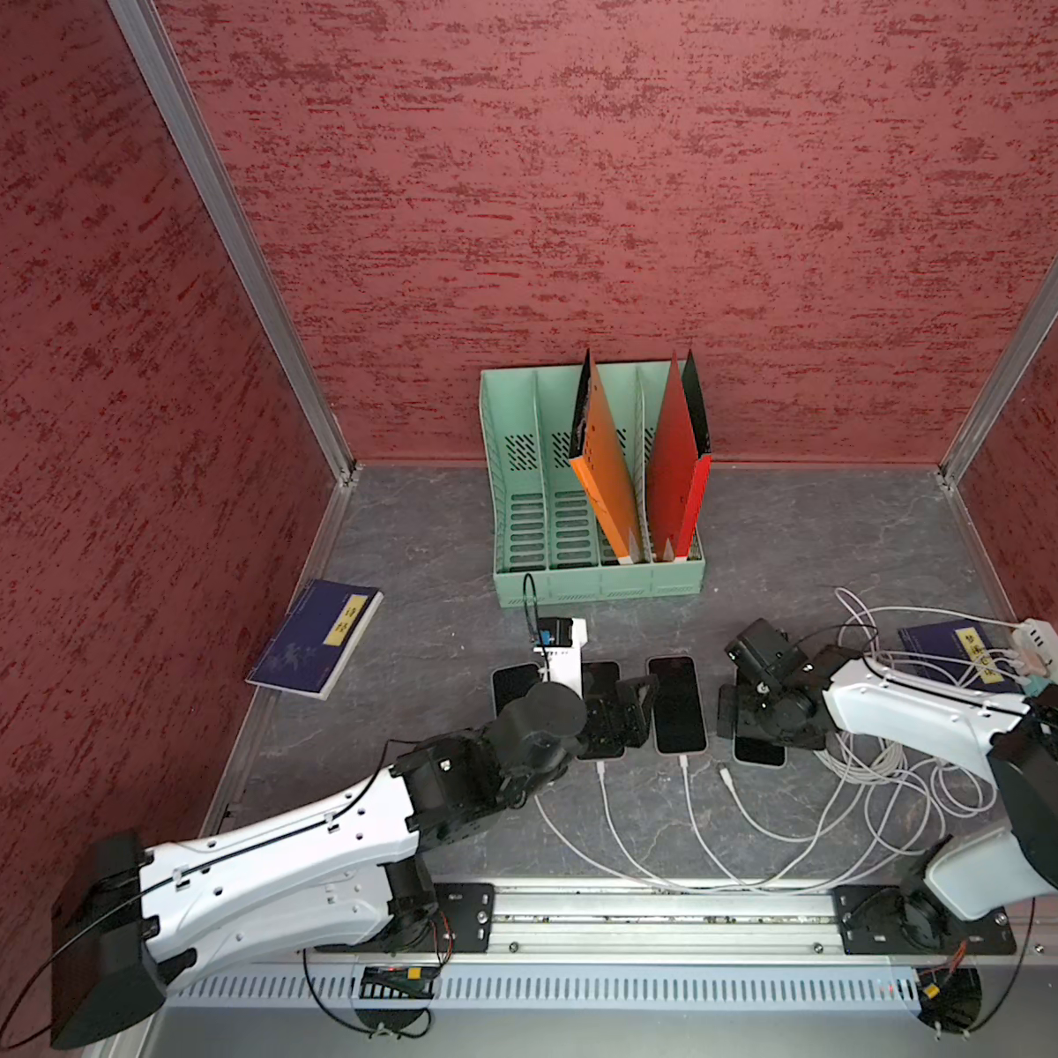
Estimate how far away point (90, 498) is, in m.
0.67
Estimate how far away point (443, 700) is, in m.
0.93
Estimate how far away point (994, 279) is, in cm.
97.7
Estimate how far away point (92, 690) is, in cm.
67.6
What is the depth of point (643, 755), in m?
0.88
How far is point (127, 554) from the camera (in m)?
0.72
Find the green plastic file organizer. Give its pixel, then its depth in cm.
(552, 545), 111.2 cm
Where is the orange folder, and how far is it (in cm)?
(599, 465), 85.8 cm
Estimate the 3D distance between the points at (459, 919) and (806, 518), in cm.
82.0
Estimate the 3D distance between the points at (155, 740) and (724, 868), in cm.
71.0
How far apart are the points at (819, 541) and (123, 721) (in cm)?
101.7
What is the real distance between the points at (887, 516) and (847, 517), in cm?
7.2
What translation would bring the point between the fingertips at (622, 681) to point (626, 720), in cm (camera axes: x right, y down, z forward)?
0.4, 1.7, -9.6
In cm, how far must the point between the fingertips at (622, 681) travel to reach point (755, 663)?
15.6
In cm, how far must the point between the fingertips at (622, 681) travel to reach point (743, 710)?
17.8
